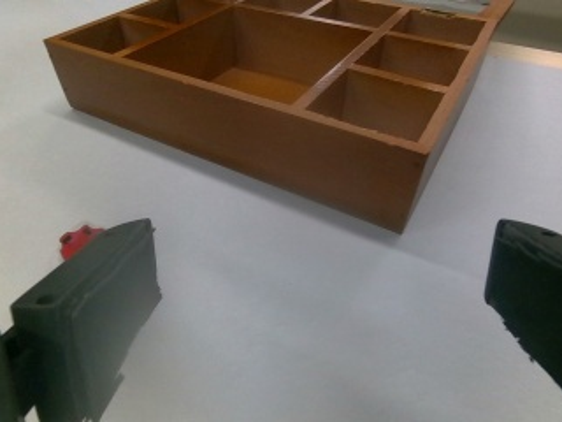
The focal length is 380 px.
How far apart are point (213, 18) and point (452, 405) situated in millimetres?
290

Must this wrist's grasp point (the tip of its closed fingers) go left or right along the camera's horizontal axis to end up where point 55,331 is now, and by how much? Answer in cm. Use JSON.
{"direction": "left", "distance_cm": 4.5}

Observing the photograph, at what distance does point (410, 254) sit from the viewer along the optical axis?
0.183m

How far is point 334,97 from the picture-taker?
0.215 m

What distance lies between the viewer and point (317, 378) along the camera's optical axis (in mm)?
143

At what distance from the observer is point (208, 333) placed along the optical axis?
0.158 meters

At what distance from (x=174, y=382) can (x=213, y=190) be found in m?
0.107

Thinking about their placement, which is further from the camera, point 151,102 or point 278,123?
point 151,102

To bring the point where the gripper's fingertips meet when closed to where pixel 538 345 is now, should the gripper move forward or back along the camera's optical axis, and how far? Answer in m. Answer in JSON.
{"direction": "back", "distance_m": 0.035}

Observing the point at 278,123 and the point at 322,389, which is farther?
the point at 278,123

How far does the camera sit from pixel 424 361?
146mm

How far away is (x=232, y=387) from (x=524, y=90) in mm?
300

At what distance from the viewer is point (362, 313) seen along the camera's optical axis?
0.161 m

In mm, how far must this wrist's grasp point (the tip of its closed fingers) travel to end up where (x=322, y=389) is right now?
66

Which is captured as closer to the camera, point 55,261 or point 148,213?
point 55,261

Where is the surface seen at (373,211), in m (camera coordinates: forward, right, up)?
(0.194, 0.047, 0.000)

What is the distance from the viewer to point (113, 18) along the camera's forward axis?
28.7 centimetres

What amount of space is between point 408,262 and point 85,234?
5.79 inches

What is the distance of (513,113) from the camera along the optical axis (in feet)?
0.885

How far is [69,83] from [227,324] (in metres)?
0.219

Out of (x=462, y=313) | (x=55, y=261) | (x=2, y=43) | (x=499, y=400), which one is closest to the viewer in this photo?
(x=499, y=400)

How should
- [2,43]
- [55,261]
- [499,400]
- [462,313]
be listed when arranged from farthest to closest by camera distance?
[2,43], [55,261], [462,313], [499,400]

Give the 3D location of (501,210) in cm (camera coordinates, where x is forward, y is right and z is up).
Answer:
(20.4, 11.9, 0.0)

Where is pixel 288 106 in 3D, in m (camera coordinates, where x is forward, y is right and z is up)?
(0.186, 0.004, 0.051)

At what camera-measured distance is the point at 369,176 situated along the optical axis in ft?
0.594

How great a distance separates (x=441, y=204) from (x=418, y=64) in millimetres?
108

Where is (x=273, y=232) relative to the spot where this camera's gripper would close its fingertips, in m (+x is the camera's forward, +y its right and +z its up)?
(0.083, -0.014, -0.005)
